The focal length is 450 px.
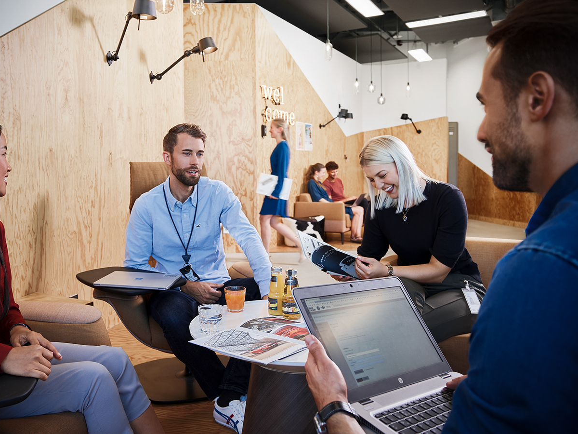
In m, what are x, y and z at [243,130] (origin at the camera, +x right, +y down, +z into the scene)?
(-0.62, -1.17, 6.07)

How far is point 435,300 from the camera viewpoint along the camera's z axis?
2.04 m

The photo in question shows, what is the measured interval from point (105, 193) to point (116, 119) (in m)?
0.56

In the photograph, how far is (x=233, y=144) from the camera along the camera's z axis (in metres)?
6.06

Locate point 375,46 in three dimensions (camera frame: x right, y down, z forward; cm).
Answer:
(193, -381, 1018)

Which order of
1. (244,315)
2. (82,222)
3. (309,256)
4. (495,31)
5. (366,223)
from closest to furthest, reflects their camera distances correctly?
(495,31)
(244,315)
(309,256)
(366,223)
(82,222)

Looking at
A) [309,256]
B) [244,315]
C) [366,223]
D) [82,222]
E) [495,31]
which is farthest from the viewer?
[82,222]

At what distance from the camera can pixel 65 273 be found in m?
2.73

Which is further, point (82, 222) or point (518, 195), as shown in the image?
point (518, 195)

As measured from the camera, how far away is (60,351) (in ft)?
4.88

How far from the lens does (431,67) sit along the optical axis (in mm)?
10626

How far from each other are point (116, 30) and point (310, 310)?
3.01m

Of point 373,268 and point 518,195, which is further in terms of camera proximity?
point 518,195

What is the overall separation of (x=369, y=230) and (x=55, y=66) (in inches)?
81.2

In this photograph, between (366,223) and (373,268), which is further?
(366,223)

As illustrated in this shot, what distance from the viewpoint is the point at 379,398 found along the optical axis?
99 centimetres

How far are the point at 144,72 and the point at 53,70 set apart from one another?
3.57ft

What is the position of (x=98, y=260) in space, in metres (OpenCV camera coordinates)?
(-1.34, 0.31, 3.10)

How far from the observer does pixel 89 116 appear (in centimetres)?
295

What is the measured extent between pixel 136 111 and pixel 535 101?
3340 mm

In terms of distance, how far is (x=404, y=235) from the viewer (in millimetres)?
2230

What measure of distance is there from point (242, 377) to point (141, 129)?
7.84 ft

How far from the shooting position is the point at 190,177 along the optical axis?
8.07ft
